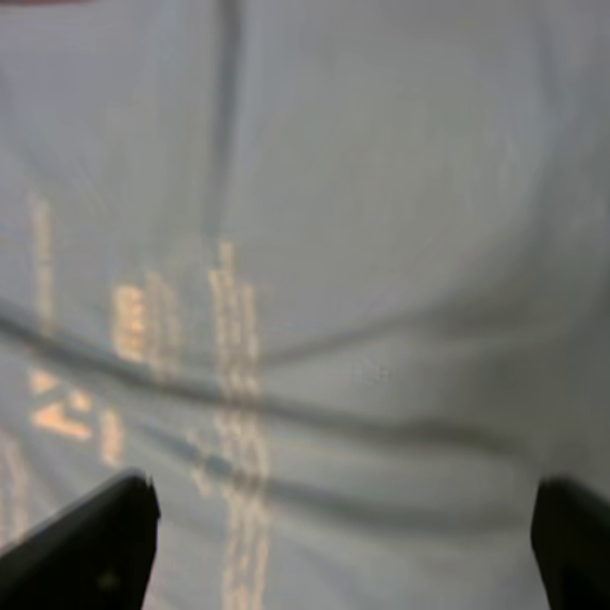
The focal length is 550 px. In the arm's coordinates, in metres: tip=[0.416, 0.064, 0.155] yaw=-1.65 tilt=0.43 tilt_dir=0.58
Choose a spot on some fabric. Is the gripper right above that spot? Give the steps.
Fabric: pixel (380, 219)
Where the gripper would land: (443, 346)
Gap right in the image ≈ -0.030 m
Gap up in the image ≈ 0.058 m
Image right, in the arm's axes = (cos(yaw), sin(yaw)) = (cos(-1.65), sin(-1.65)) = (-0.079, -0.997)
Image up, in the arm's axes = (-sin(yaw), cos(yaw)) = (0.997, -0.079)
Move = gap right × image right + gap up × image up = -0.030 × (-0.079, -0.997) + 0.058 × (0.997, -0.079) = (0.060, 0.025) m
Goal = tip + move = (0.416, 0.064) + (0.060, 0.025) = (0.476, 0.089) m
Length of the move = √(0.060² + 0.025²) = 0.065 m
Lined up (within 0.02 m)? 0.065 ≥ 0.02, so no
